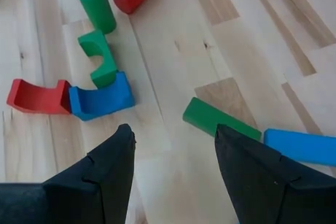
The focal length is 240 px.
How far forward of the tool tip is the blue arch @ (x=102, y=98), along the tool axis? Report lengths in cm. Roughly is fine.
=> Approx. 14 centimeters
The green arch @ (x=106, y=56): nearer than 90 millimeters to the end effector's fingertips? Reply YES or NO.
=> NO
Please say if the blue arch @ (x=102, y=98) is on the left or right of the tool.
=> Left
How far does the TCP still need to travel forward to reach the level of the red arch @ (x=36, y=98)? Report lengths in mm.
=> Approx. 150 millimeters
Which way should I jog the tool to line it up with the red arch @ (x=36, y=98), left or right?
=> Left
